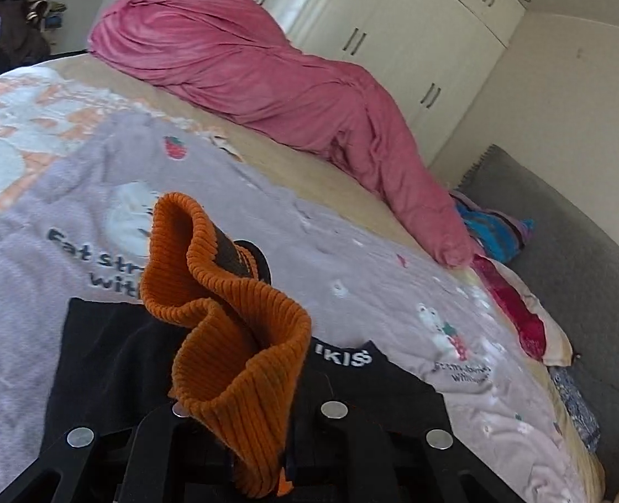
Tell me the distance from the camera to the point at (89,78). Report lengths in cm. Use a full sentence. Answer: Seen from the camera, the point at (89,78) lies at a depth of 71.1 cm.
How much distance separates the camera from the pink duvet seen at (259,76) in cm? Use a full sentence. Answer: The pink duvet seen at (259,76) appears at a camera distance of 99.0 cm.
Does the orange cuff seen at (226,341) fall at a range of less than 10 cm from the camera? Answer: Yes.
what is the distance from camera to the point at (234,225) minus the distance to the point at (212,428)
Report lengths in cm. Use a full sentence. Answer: The range offset of the point at (234,225) beyond the point at (212,428) is 44.5 cm.
